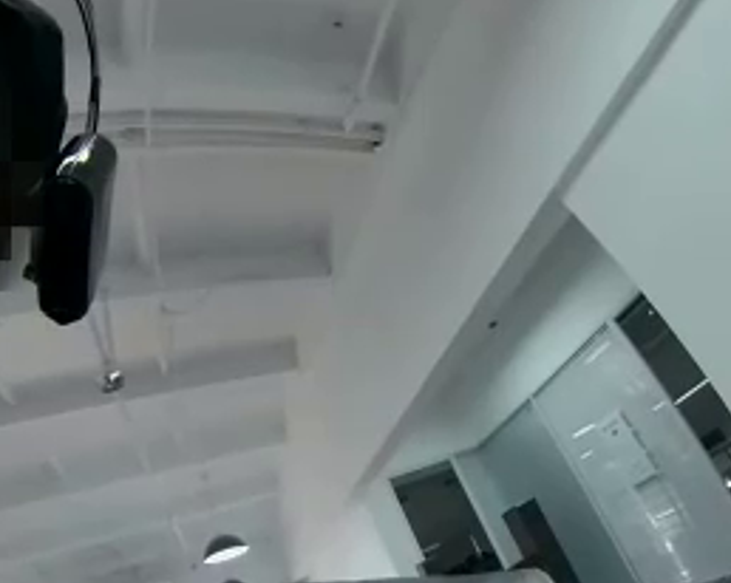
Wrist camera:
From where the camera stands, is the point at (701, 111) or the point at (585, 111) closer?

The point at (701, 111).

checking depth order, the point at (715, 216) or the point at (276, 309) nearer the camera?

The point at (715, 216).

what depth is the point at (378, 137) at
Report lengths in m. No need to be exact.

2.6 meters.

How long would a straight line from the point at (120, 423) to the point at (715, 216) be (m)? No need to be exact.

4.9 meters.

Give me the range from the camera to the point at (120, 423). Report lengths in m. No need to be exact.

4.0 meters.

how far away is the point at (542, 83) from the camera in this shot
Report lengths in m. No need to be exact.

1.6 meters.

